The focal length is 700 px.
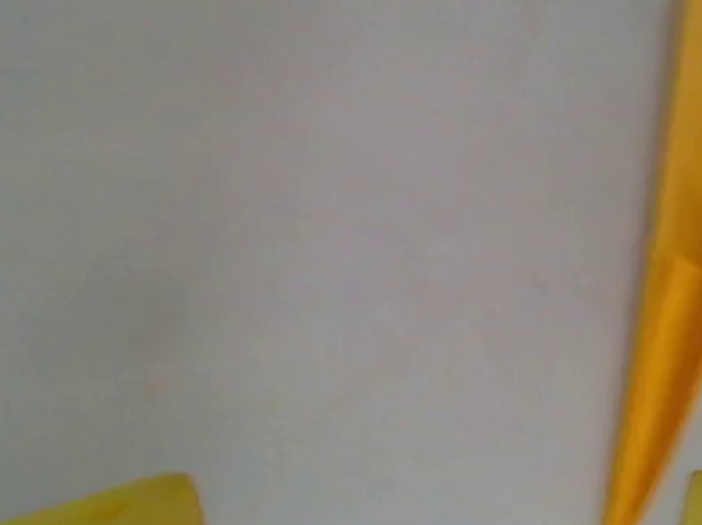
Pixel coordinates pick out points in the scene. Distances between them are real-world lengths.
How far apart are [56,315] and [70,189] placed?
2.9cm

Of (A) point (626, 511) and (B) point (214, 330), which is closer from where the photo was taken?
(B) point (214, 330)

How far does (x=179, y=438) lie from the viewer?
0.172m

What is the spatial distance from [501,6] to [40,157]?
13.3 cm

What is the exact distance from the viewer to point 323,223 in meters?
0.186

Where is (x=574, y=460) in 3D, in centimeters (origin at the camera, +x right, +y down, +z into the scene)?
(6.7, 5.9, 20.3)

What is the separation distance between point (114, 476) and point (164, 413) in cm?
1.7

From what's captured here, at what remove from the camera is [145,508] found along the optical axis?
3.26 inches

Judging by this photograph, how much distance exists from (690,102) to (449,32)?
88 millimetres

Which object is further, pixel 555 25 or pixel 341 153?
pixel 555 25

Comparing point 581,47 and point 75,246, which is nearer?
point 75,246

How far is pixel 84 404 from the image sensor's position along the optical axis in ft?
0.546

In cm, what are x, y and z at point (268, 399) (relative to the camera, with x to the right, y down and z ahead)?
(-2.0, 3.4, 17.9)

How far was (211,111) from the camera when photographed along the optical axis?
0.179m

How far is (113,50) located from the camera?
173mm

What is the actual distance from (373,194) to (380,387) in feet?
0.169

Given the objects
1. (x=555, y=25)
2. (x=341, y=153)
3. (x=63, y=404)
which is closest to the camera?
(x=63, y=404)

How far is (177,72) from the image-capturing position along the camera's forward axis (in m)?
0.177

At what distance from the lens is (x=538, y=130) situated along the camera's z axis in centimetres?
20.7

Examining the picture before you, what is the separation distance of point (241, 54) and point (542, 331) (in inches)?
4.49

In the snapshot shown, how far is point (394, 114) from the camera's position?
0.635ft

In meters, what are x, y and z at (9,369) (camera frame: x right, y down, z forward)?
(-0.074, 0.023, 0.163)

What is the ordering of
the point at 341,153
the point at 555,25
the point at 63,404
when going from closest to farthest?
1. the point at 63,404
2. the point at 341,153
3. the point at 555,25
